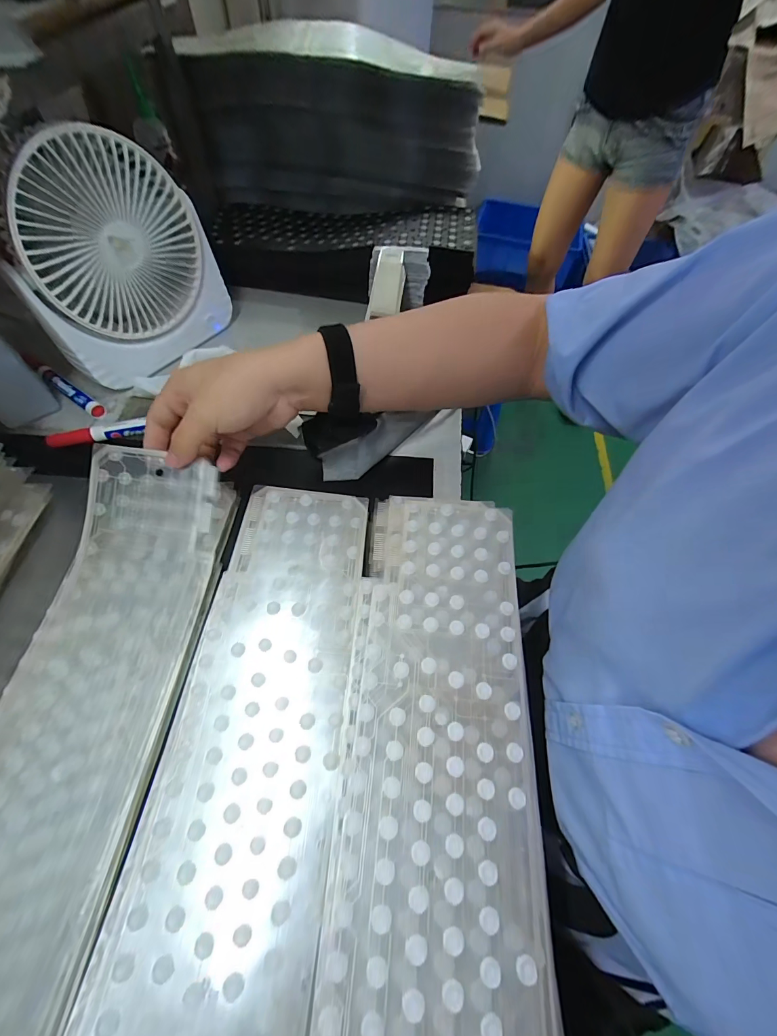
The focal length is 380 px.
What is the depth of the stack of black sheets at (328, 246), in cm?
51.7
